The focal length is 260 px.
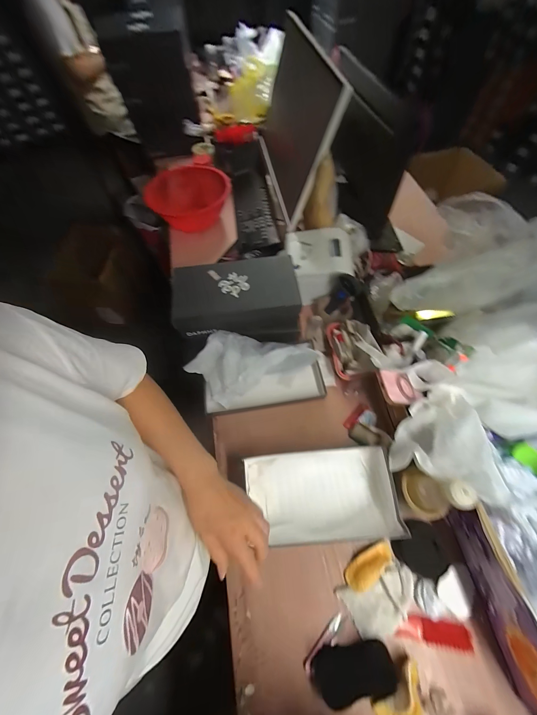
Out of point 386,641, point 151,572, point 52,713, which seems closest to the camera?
point 52,713

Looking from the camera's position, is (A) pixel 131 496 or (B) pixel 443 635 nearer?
(A) pixel 131 496

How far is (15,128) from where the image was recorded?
175.8 centimetres

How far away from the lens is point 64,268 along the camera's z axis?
60.82 inches

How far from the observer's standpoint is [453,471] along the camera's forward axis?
0.435 metres

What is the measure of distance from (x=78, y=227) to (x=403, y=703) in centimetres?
203.2

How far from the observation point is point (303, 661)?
44.7 cm

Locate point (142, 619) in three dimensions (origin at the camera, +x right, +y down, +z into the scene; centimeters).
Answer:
(-11.4, 23.8, 23.5)

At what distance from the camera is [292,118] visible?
100.3 centimetres

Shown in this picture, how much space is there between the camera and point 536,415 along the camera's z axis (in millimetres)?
446

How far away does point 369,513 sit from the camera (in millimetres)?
518

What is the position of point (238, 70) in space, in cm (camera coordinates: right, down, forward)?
(-14.8, -142.9, 128.8)

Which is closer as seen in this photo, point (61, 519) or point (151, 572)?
point (61, 519)

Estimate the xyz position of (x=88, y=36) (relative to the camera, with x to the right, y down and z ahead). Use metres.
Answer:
(-0.747, -1.336, 1.076)

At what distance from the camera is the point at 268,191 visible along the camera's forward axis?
95.1 centimetres

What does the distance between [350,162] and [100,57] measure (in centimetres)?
121.1

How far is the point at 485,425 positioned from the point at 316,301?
1.662 feet

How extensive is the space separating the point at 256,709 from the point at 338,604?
0.198m

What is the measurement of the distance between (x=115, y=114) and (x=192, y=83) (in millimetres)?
408

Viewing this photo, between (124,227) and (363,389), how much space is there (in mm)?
1362

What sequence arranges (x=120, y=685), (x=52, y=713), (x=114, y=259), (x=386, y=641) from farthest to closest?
1. (x=114, y=259)
2. (x=386, y=641)
3. (x=120, y=685)
4. (x=52, y=713)

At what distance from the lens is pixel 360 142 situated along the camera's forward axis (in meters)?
0.739
